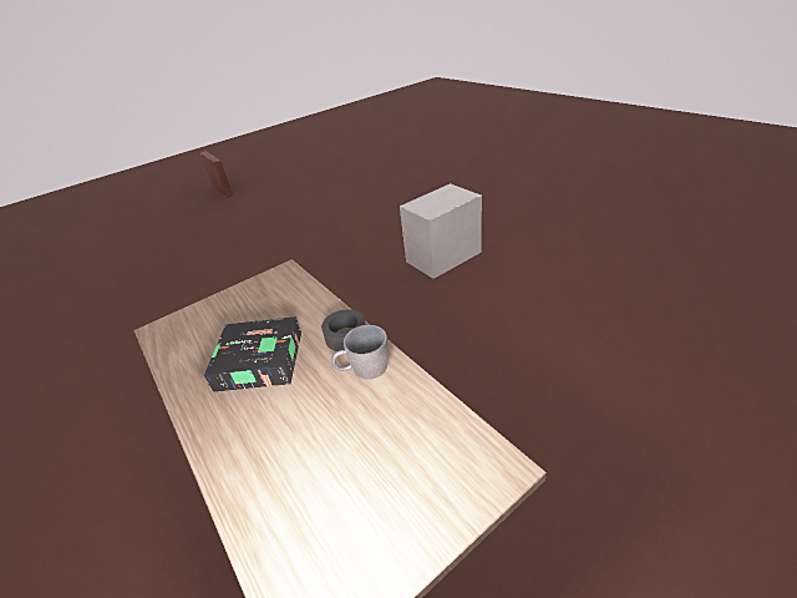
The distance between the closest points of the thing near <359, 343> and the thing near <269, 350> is 11cm.
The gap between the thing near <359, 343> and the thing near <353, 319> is 3cm.
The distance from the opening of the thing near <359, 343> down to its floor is 9cm.
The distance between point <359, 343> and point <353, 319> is 11cm.
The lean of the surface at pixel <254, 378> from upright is 0°.
